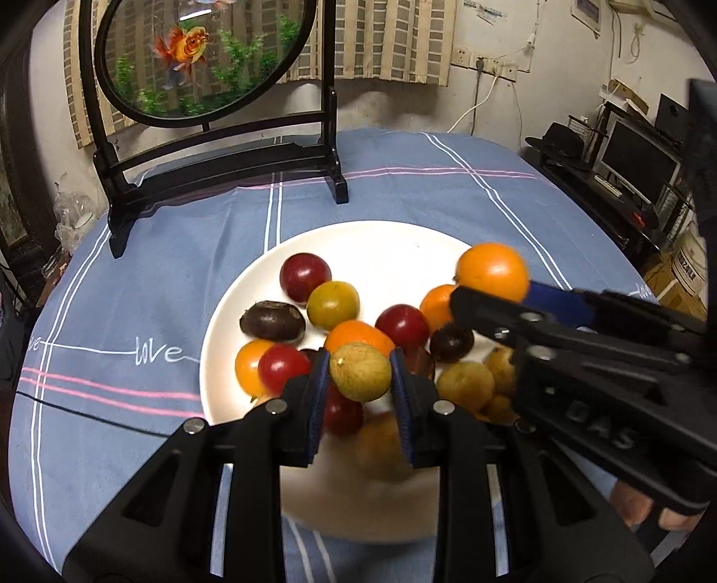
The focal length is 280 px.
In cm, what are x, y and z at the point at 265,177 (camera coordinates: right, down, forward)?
(-14.7, -16.9, 39.5)

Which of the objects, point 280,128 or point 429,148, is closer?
point 429,148

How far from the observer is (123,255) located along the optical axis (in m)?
0.274

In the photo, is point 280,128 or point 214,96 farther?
point 280,128

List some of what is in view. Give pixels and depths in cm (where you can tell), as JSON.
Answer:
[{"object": "white plate", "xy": [386, 245], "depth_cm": 25.5}, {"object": "blue striped tablecloth", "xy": [135, 314], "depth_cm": 21.0}, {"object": "yellow-green tomato", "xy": [333, 305], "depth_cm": 19.0}, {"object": "round goldfish panel", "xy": [202, 58]}]

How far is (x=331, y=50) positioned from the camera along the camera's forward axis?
256 millimetres

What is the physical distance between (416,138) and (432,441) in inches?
21.60

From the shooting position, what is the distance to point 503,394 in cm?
15.6

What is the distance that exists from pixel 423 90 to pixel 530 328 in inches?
42.60

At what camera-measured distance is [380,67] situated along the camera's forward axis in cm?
66.6

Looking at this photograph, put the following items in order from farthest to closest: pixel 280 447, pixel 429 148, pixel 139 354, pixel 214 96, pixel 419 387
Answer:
1. pixel 429 148
2. pixel 214 96
3. pixel 139 354
4. pixel 419 387
5. pixel 280 447

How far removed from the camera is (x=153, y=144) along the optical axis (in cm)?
73.9

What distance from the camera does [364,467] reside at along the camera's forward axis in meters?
0.131

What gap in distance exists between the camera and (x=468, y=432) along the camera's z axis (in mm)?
63

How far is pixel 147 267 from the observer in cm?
25.3

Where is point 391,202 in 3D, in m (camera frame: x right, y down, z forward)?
(0.043, -0.105, 0.342)

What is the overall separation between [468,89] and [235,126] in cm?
99.2

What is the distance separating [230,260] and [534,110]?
139.7cm
